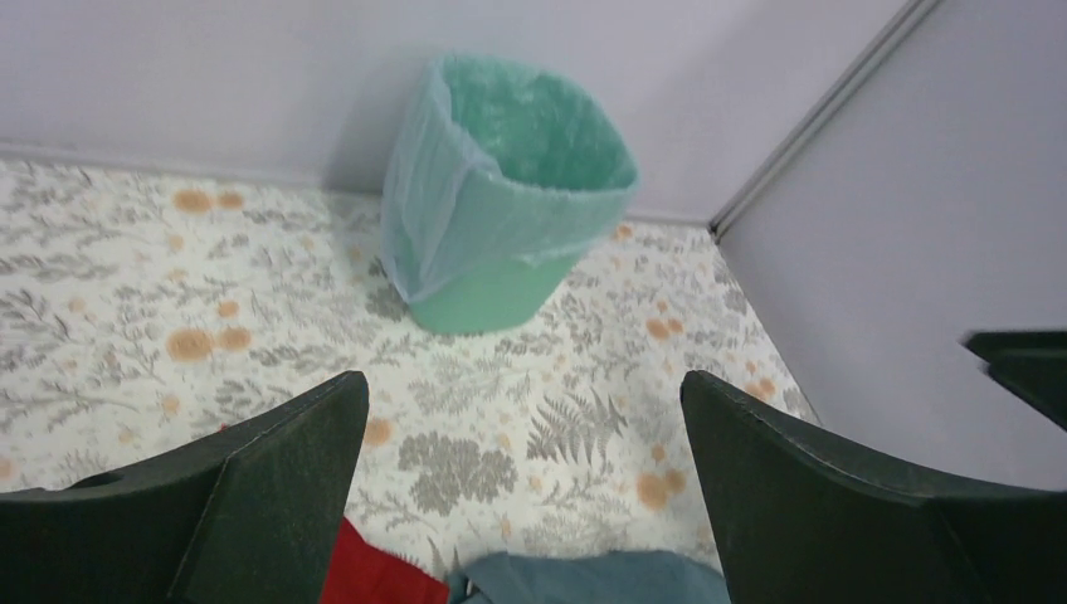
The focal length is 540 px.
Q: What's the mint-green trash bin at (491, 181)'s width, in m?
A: 0.226 metres or so.
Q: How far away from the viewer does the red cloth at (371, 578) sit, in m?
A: It's 0.460 metres away.
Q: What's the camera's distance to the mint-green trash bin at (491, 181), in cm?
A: About 46.6 centimetres.
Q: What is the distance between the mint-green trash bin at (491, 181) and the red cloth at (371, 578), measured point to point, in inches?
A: Straight line: 14.0 inches.
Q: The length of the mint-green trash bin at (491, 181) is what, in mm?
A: close to 321 millimetres
